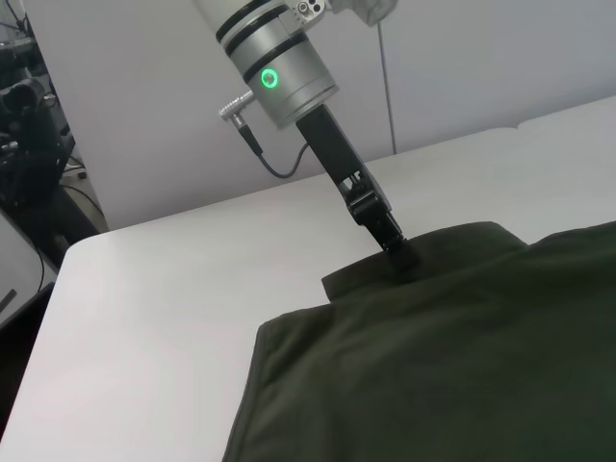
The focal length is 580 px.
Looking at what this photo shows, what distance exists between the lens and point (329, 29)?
0.716 meters

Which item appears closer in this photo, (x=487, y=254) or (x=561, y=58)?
(x=487, y=254)

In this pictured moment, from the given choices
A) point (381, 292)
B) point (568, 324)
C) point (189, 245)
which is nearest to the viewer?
point (568, 324)

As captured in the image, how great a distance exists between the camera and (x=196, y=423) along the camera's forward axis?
1.281 feet

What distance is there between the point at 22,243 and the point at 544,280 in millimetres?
1218

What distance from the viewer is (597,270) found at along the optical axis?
0.445 m

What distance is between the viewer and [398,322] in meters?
0.429

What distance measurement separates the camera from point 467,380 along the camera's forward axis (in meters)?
0.368

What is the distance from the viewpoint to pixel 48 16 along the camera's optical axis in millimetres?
642

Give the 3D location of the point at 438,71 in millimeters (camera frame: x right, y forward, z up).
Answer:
(163, 766, 211)

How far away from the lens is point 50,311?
0.568 meters

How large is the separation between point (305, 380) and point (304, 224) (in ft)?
0.861

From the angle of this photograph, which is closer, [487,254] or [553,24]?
[487,254]

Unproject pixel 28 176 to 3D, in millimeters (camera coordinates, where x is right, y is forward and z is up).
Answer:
(-650, 1344, 129)

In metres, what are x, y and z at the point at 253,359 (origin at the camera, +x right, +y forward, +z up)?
(-0.044, 0.426, -0.092)

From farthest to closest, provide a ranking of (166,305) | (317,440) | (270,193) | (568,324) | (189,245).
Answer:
1. (270,193)
2. (189,245)
3. (166,305)
4. (568,324)
5. (317,440)

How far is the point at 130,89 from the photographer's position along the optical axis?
2.273ft

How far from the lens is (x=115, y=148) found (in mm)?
719

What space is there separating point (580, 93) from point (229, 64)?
0.487 metres

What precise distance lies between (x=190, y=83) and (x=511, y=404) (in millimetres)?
528

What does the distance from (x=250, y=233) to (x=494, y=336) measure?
1.041ft

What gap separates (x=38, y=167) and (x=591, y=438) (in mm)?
1312
